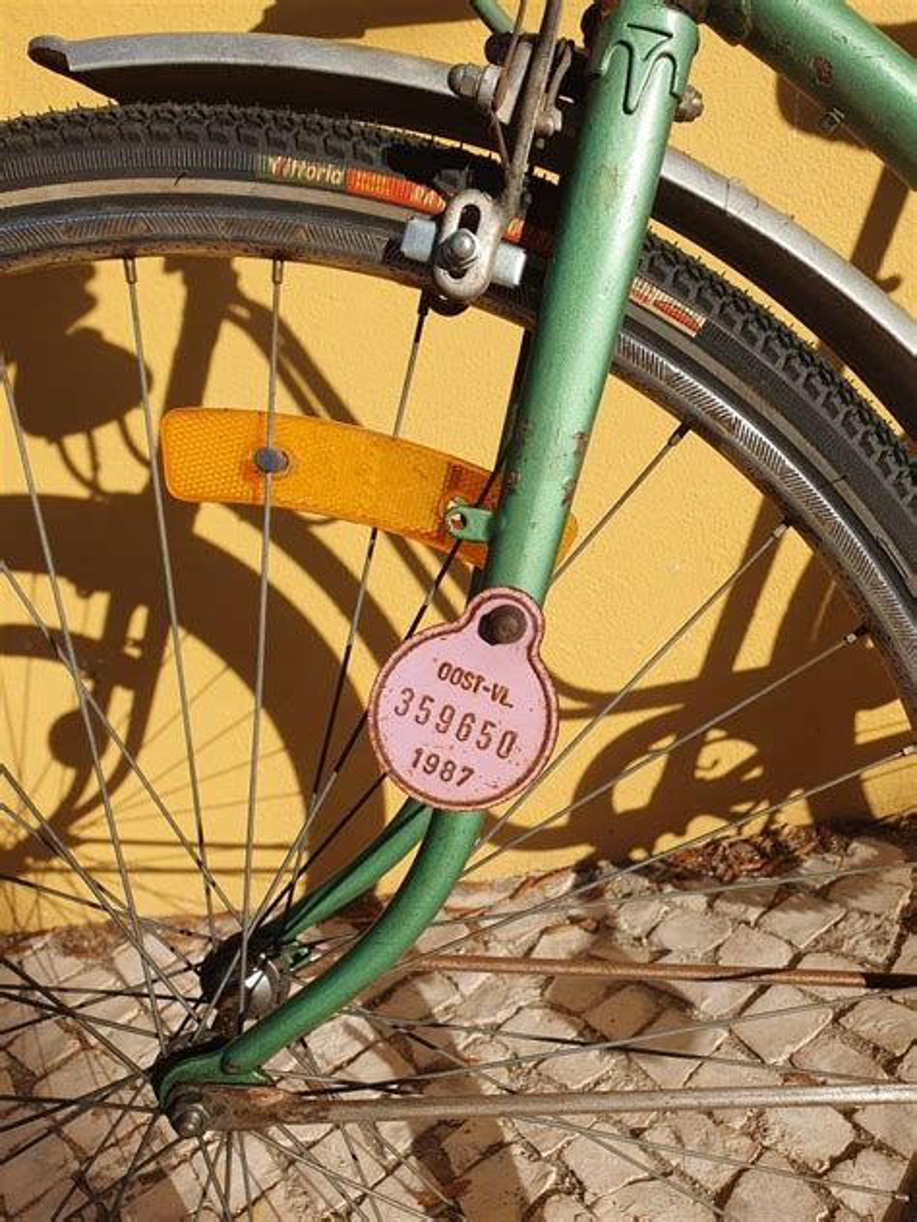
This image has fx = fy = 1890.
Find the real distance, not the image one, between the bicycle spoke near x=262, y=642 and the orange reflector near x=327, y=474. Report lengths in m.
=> 0.085 m
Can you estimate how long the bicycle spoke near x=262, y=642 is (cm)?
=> 29.9 cm
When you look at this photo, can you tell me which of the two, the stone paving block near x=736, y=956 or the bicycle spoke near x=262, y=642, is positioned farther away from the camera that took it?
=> the stone paving block
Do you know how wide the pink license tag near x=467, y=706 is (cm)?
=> 6.2 cm
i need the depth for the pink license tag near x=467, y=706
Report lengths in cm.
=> 62.7 cm
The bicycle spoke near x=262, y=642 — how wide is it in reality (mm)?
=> 2 mm
